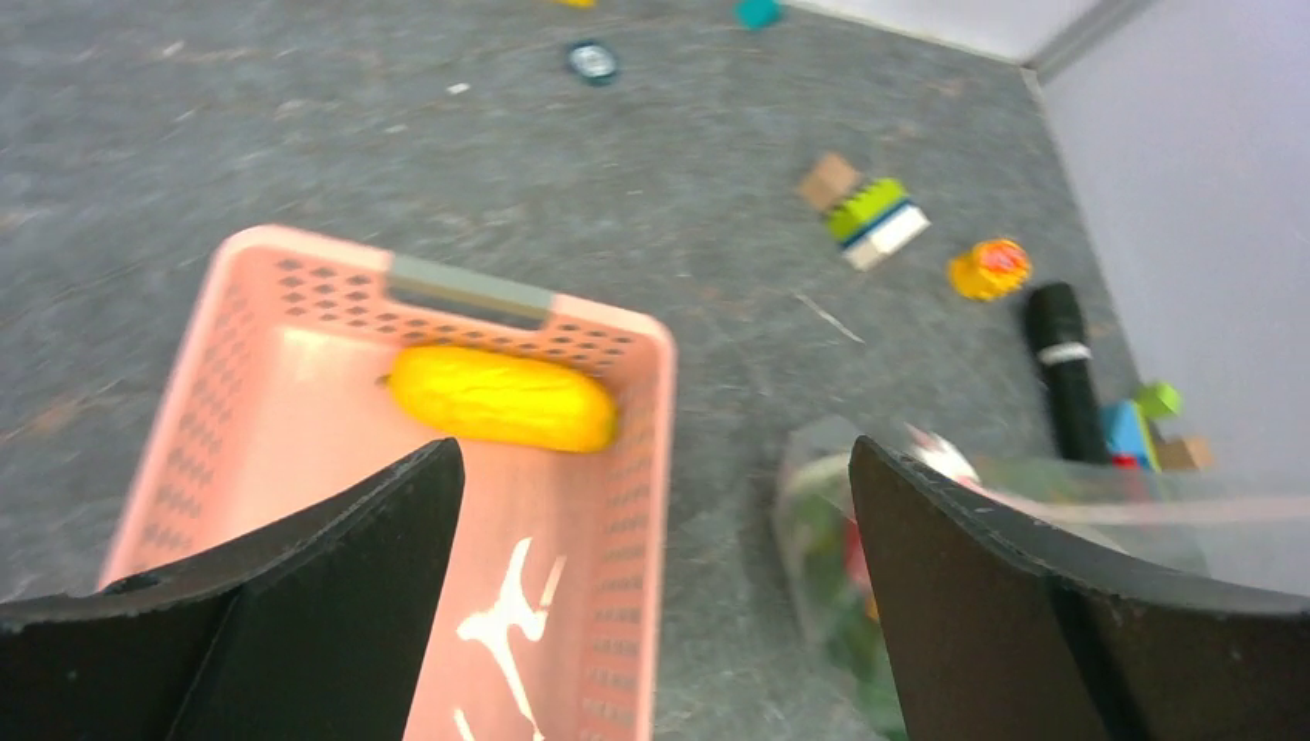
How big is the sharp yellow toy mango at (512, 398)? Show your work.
True size ≈ 12.2 cm
Opposite edges: (386, 382), (617, 413)
Size in pixels = sqrt((617 - 386)^2 + (413 - 382)^2) = 233 px
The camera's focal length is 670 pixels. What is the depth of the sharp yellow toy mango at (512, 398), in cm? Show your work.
Depth = focal length * true size / size in pixels = 670 * 12.2 / 233 = 35.1 cm
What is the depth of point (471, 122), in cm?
44.1
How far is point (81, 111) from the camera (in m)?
0.350
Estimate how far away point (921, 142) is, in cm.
63.0
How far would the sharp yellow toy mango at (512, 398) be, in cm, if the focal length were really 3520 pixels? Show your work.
Depth = focal length * true size / size in pixels = 3520 * 12.2 / 233 = 184.3 cm
